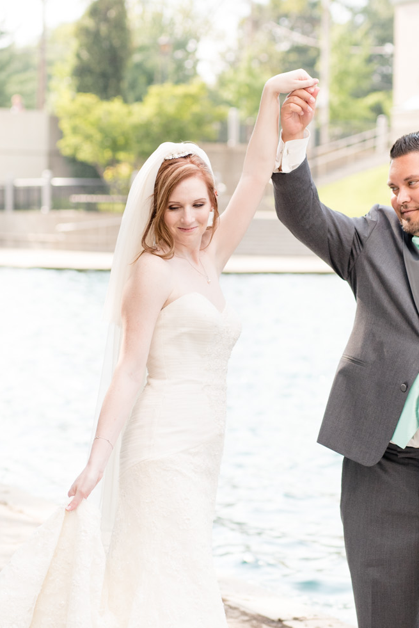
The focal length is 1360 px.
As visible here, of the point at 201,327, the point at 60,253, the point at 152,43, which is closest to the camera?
the point at 201,327

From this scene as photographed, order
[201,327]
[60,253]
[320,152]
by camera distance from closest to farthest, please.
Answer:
1. [201,327]
2. [60,253]
3. [320,152]

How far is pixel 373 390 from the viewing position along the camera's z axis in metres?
3.98

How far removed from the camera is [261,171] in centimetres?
396

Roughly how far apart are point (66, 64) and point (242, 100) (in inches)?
524

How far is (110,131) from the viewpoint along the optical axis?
5267 cm

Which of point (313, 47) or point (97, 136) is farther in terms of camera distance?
point (313, 47)

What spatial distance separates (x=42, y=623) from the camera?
3560mm

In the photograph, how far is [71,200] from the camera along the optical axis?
5173cm

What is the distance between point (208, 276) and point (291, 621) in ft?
8.43

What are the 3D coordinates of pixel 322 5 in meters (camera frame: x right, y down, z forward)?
(6.38, -17.49, 76.72)

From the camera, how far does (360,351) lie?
404 centimetres

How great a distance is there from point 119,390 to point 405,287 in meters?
0.92

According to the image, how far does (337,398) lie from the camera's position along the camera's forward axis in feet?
13.3

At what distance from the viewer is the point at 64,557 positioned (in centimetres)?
357

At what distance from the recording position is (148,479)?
3.69m

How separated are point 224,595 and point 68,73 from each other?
5876cm

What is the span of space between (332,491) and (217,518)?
1.26 m

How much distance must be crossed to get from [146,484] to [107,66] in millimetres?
53974

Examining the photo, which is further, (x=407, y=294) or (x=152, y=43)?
(x=152, y=43)

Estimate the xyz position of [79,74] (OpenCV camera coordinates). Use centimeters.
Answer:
(-541, -997, 5672)

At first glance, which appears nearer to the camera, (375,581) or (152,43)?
(375,581)

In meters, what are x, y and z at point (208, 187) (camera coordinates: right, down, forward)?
(0.00, -0.36, 3.84)
